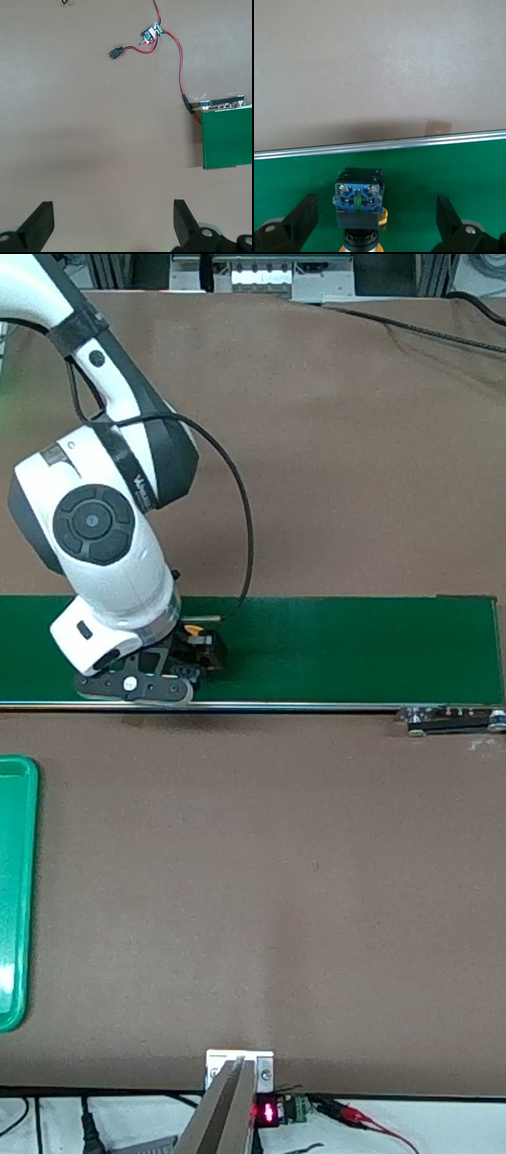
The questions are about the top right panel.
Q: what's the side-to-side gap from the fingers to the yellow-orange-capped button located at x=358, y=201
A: 13mm to the left
